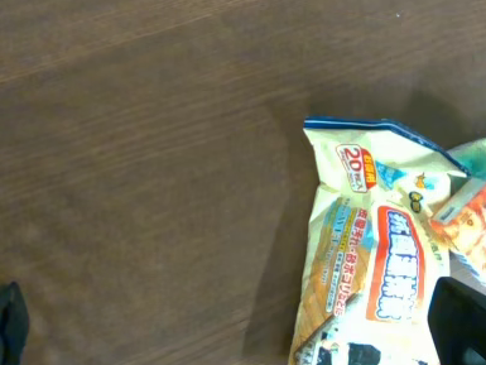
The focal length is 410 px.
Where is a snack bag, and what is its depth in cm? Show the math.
Location: (376, 262)
Opposite edges: (308, 249), (447, 259)
Size in the image = √((447 − 308)² + (259 − 249)²) = 139 px
Real size ≈ 10.8 cm
Distance from the camera = focal length × real size / size in the image = 410 × 10.8 / 139 = 31.9 cm
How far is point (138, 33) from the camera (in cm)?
35.6
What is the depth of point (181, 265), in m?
0.339
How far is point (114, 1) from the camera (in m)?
0.358
